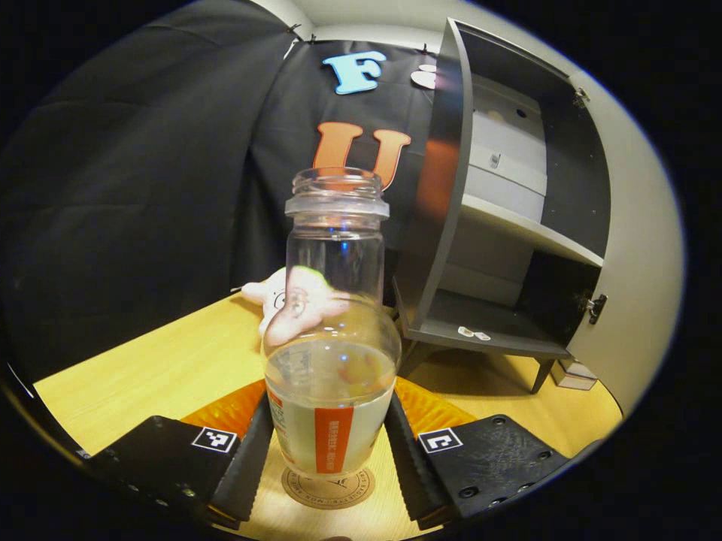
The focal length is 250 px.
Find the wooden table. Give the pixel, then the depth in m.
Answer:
(157,367), 0.207 m

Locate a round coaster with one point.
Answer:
(328, 488)

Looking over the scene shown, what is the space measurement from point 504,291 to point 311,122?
88.3cm

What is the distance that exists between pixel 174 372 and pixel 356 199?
0.326 metres

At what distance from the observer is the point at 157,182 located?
43.9 cm

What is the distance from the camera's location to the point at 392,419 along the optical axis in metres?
0.098

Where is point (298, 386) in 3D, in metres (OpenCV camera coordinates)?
(-0.022, 0.049, 0.078)

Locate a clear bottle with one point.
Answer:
[332,330]

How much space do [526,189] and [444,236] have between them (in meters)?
0.499

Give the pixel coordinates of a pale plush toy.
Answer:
(277, 297)

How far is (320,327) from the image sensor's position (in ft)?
0.278

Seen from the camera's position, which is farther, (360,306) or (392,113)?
(392,113)

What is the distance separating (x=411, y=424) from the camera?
0.084m

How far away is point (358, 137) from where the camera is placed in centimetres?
71.4

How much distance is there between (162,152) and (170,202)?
0.175m

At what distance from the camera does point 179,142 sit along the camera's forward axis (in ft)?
1.462

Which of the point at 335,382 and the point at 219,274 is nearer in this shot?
the point at 335,382

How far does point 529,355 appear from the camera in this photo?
29.1 centimetres

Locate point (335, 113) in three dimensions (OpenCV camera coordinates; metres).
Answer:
(-0.078, -0.674, 0.722)

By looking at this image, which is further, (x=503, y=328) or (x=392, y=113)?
(x=392, y=113)

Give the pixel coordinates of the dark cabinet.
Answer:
(503,225)

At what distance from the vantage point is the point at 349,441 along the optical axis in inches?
3.29
